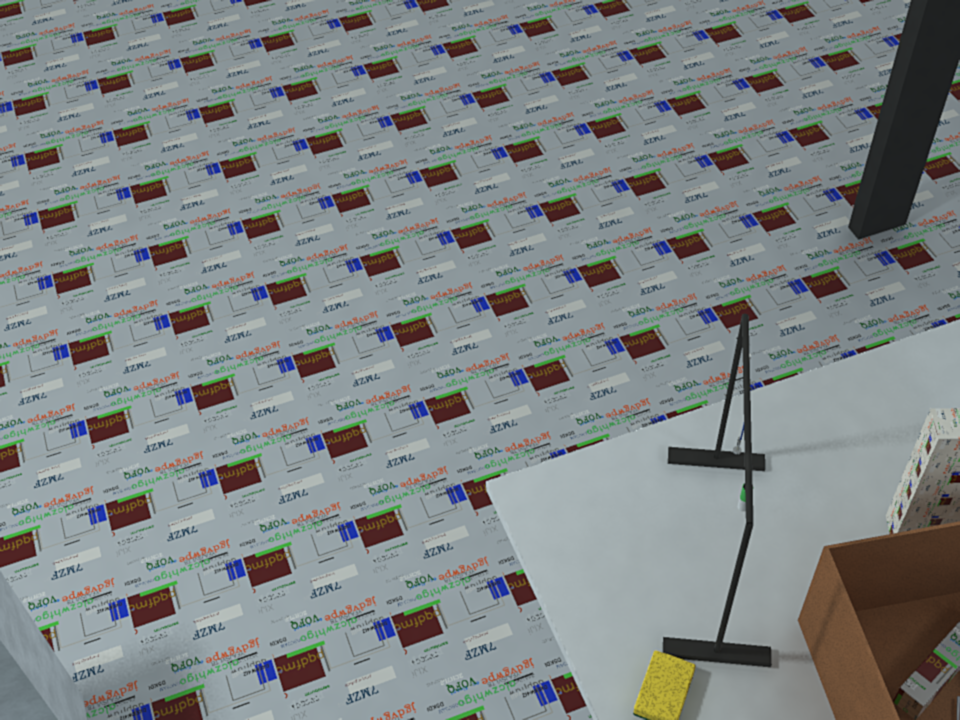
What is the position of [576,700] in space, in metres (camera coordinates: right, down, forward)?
(0.213, 0.750, 2.752)

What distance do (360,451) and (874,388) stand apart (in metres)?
1.432

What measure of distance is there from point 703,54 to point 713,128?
0.373m

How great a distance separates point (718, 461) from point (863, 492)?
238 millimetres

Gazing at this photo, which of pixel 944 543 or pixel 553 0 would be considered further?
pixel 553 0

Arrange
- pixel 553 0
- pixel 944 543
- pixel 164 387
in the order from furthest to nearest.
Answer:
pixel 553 0, pixel 164 387, pixel 944 543

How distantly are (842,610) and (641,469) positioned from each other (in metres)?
0.472

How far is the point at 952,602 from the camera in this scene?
1909 mm

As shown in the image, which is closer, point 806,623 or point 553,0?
point 806,623

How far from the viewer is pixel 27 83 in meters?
4.178

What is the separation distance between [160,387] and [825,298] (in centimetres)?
183.4

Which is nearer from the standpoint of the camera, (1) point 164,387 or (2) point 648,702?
(2) point 648,702

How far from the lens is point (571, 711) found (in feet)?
8.978

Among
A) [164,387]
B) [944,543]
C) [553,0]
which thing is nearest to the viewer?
[944,543]

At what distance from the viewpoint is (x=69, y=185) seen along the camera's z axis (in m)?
3.856

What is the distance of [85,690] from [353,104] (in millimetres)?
2065

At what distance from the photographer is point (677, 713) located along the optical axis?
5.869 feet

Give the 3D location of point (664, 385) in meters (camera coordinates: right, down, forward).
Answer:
(0.486, 0.067, 3.294)

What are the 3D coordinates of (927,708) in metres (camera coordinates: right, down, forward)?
(0.646, 0.503, 1.805)

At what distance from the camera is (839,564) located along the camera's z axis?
177.2 cm

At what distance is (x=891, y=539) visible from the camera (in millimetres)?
1742

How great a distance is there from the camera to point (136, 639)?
2.879m

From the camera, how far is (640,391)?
10.773 feet
